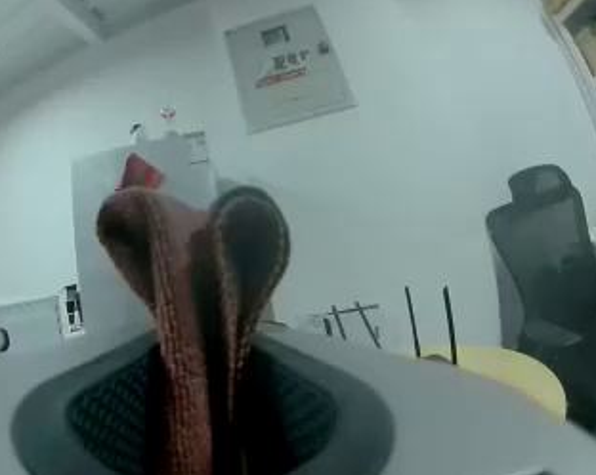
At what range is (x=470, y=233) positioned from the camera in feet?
3.804

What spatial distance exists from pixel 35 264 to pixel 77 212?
1.247 m

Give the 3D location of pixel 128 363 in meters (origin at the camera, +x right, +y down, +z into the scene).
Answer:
(-0.043, 0.037, 0.068)

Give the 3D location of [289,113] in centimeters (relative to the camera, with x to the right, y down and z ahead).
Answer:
(-1.8, -52.0, 115.6)

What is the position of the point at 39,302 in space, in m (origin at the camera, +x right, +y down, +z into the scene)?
(-0.884, 0.287, 0.764)

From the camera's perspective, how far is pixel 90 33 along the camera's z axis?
127.7 cm

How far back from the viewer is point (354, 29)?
1135 mm

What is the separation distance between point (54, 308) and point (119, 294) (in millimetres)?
343

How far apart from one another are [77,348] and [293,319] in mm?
1161

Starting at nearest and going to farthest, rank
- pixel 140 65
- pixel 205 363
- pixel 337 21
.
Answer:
pixel 205 363
pixel 337 21
pixel 140 65

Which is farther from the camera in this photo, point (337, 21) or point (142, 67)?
point (142, 67)

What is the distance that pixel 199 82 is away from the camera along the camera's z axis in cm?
136.4

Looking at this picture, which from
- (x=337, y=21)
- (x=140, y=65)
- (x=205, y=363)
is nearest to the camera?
(x=205, y=363)

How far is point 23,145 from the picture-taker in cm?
142.2

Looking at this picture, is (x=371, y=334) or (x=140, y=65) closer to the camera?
(x=371, y=334)

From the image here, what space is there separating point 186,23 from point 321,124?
3.778 feet

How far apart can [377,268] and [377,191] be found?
0.294 m

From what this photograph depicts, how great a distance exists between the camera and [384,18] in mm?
1131

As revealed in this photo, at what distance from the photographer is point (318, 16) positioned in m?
1.133

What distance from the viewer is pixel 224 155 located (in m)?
1.176

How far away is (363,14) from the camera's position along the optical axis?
3.710 feet

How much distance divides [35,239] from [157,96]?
1326mm

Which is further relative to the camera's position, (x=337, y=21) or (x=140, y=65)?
(x=140, y=65)
